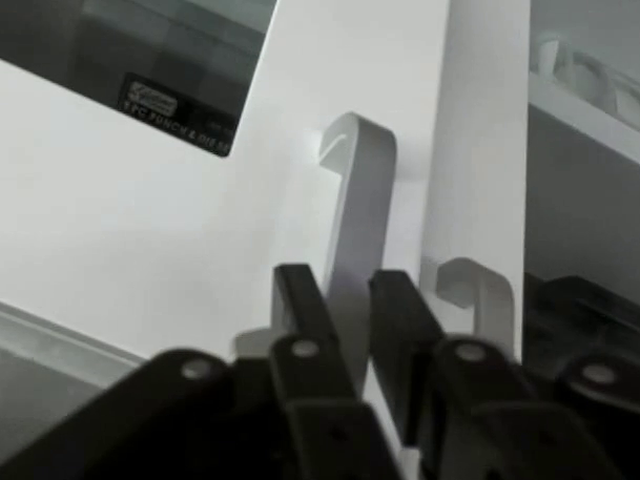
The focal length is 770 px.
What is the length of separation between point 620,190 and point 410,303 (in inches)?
15.59

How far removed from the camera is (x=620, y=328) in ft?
1.870

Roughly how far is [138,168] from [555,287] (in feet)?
1.409

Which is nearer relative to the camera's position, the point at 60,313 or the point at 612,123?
the point at 60,313

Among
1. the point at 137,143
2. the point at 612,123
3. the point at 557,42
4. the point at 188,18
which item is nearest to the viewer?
the point at 137,143

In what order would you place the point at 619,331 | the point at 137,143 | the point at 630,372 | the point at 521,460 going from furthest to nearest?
the point at 619,331, the point at 137,143, the point at 630,372, the point at 521,460

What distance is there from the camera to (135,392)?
11.0 cm

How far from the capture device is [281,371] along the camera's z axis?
12.2 cm

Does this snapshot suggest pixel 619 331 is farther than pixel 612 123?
Yes

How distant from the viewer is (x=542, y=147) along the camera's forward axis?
49.0 centimetres

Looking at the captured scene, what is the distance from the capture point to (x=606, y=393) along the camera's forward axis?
4.85 inches

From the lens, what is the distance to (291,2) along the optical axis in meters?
0.245

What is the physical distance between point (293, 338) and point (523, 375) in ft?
0.121

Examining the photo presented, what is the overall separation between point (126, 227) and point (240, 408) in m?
0.080

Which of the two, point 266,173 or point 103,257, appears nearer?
point 103,257

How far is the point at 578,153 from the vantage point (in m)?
0.492

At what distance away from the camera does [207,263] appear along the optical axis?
7.44 inches

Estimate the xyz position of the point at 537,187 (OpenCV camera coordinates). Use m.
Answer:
(0.135, -0.033, 0.516)

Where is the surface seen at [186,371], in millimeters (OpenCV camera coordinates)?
(-20, 20, 116)

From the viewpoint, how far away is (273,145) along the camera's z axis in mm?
215

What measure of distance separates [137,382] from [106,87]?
36.6cm

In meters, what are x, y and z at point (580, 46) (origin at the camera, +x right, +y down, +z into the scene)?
(0.213, -0.161, 0.682)

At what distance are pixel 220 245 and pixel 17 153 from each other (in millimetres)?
55
